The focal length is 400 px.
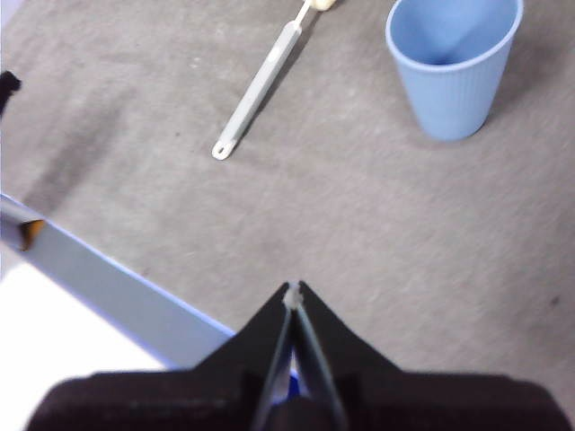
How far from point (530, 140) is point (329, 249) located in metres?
0.181

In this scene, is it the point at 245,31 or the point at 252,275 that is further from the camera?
the point at 245,31

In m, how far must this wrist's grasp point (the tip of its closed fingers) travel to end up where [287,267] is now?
0.219

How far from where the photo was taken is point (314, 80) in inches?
16.49

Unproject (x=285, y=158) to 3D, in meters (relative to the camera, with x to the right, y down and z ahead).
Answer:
(-0.009, -0.055, 0.395)

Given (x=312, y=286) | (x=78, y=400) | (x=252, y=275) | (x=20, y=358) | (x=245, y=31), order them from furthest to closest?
(x=245, y=31), (x=20, y=358), (x=252, y=275), (x=312, y=286), (x=78, y=400)

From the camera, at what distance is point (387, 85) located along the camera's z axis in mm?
386

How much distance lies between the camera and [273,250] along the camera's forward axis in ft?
1.186

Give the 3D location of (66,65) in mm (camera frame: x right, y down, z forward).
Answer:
(-325, -214, 581)

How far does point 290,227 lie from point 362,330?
0.109 metres

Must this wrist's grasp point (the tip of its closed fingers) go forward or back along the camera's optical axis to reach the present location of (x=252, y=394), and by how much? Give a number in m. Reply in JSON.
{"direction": "back", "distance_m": 0.068}

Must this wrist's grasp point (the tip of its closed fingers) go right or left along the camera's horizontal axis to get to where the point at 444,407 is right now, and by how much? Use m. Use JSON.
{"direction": "right", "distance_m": 0.020}

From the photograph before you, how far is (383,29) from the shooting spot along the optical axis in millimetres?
414

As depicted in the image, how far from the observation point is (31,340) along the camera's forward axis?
0.413 meters

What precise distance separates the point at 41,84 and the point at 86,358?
0.415 meters

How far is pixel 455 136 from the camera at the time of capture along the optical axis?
340 mm

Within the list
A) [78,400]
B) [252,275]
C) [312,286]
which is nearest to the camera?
[78,400]

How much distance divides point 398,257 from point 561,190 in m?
0.127

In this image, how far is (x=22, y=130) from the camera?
21.98 inches

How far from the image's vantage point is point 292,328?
11.4 centimetres

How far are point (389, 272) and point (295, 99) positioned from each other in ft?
0.676

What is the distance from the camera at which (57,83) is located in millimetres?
572

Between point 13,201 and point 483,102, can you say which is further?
point 13,201

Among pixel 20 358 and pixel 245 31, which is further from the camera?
pixel 245 31

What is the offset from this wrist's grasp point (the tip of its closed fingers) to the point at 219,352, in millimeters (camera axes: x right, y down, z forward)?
(-16, 4, -47)

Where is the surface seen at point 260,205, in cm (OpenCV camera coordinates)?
(-3.3, -0.9, 38.4)
